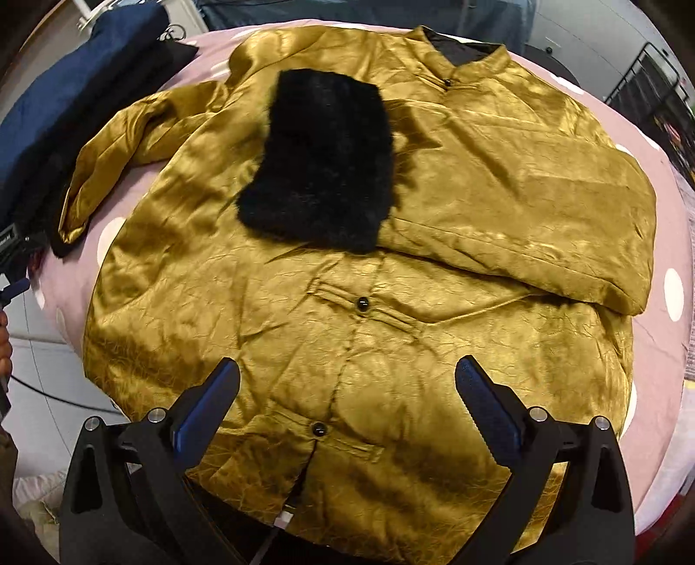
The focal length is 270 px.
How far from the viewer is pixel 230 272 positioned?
18.8 cm

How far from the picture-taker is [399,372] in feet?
0.514

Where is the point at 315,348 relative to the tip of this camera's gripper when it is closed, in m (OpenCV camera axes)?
(-0.020, 0.006, 0.034)

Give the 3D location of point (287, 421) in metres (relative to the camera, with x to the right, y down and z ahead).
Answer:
(-0.038, 0.091, 0.153)

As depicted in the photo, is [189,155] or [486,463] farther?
[189,155]

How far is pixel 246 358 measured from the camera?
0.167 meters

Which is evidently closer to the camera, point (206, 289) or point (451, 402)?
point (451, 402)

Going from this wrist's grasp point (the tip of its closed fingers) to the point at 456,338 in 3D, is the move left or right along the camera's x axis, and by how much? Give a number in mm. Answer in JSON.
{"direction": "right", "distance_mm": 71}

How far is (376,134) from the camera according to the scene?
17.7 centimetres

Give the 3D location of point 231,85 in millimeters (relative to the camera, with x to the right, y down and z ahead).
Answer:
(-139, -238, 238)

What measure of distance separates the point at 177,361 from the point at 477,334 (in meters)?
0.217

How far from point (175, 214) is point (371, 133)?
173mm

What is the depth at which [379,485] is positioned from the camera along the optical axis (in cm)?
13.7

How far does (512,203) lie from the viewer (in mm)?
172

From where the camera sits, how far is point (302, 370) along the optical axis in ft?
0.526

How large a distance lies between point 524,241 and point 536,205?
0.122 ft

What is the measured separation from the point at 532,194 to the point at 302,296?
196mm

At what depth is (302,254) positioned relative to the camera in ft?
0.617

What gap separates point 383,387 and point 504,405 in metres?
0.093

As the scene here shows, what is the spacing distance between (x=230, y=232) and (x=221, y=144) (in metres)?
0.076

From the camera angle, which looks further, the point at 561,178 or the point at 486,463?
the point at 561,178

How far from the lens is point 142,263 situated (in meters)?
0.182

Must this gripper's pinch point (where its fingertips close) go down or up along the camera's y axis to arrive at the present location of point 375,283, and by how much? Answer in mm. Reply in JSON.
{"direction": "up", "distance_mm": 35}

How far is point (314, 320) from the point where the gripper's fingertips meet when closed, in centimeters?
4.7

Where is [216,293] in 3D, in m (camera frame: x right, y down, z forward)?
(-0.096, 0.009, 0.182)
